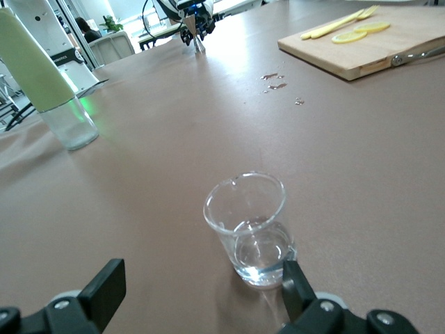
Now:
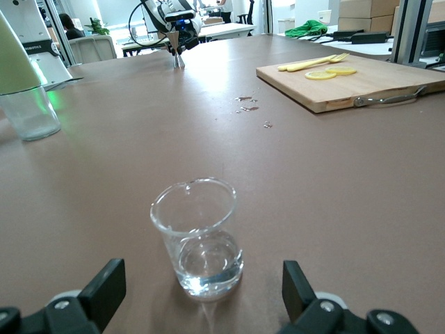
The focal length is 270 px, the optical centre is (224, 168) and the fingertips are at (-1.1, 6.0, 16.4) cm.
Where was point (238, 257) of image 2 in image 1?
[291, 244]
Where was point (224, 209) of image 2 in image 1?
[273, 201]
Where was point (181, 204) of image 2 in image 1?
[229, 200]
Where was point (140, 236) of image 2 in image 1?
[192, 232]
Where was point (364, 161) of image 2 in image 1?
[410, 127]
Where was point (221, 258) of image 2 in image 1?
[274, 246]
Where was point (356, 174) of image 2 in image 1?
[403, 143]
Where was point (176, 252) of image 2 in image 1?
[230, 246]
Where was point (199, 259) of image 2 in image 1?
[252, 249]
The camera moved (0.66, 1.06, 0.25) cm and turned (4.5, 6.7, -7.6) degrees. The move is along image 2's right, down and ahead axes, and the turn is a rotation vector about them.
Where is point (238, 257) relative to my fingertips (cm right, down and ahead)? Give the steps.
Match in image 1: (291, 244)
Lens distortion: small
With the camera's turn undone = (291, 244) rotated by (-4.5, -6.7, 7.6) degrees = (248, 272)
Shift in y = 272 - 257 = 15 px
Pixels from centre = 272 - 168 = 104 px
Depth = (focal length · move down - pixels from centre · move ahead) / shift = (270 · 1.06 - 104 · 0.25) / 15 = (286.2 - 26) / 15 = 260.2 / 15 = 17.3 cm
Right of the camera = (x - centre x) · depth / focal length = (238 - 224) · 17.3 / 270 = 0.9 cm
Down from the camera = (y - centre y) · depth / focal length = (257 - 168) · 17.3 / 270 = 5.7 cm
From the fingertips = (right, down, depth) - fingertips = (0.9, 5.7, 17.3) - (-1.1, 6.0, 16.4) = (2.0, -0.3, 0.9) cm
Between the fingers? maybe
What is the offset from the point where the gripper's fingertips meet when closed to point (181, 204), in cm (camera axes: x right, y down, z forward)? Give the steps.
Match in image 1: (229, 200)
Lens distortion: small
With the camera's turn undone = (229, 200) rotated by (-4.5, -6.7, 7.6) degrees = (191, 220)
Shift in y = 220 - 204 = 16 px
Pixels from centre = 220 - 168 = 52 px
Depth = (focal length · move down - pixels from centre · move ahead) / shift = (270 · 1.06 - 52 · 0.25) / 16 = (286.2 - 13) / 16 = 273.2 / 16 = 17.1 cm
Right of the camera = (x - centre x) · depth / focal length = (181 - 224) · 17.1 / 270 = -2.7 cm
Down from the camera = (y - centre y) · depth / focal length = (204 - 168) · 17.1 / 270 = 2.3 cm
From the fingertips = (right, down, depth) - fingertips = (-2.7, 2.3, 17.1) - (-1.1, 6.0, 16.4) = (-1.6, -3.7, 0.7) cm
Between the fingers? no
